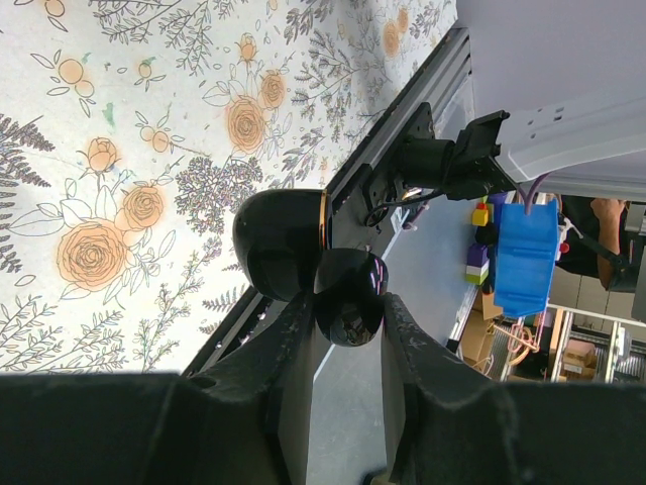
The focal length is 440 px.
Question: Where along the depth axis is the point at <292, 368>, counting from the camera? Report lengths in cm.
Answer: about 8.6 cm

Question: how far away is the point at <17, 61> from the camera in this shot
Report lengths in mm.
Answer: about 214 mm

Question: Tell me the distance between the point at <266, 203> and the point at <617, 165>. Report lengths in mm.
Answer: about 817 mm

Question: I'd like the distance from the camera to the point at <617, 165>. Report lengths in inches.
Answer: about 29.2 in

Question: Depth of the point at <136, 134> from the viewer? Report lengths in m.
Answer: about 0.268 m

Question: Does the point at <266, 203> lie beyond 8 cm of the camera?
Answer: yes

